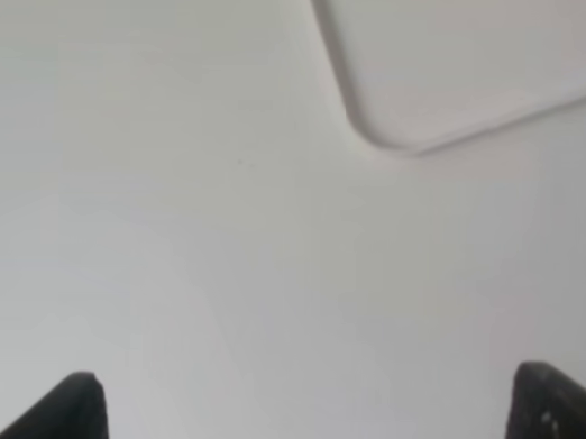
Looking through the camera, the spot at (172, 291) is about 40.1 cm away.
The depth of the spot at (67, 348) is 40.3 cm.
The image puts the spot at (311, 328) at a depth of 38.3 cm.
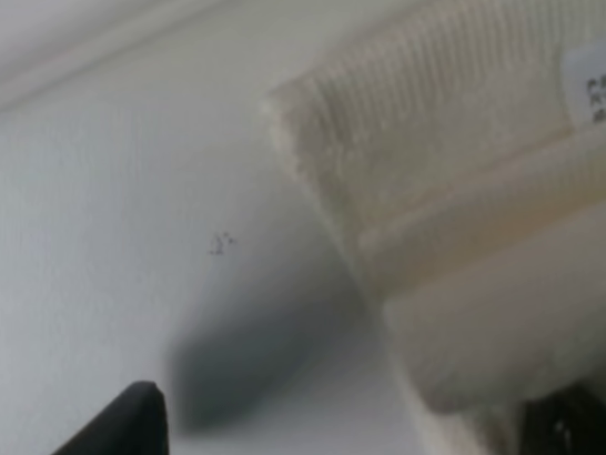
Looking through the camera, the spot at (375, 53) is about 9.3 cm away.
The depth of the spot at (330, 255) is 10.6 cm.
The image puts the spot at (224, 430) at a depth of 11.8 cm.
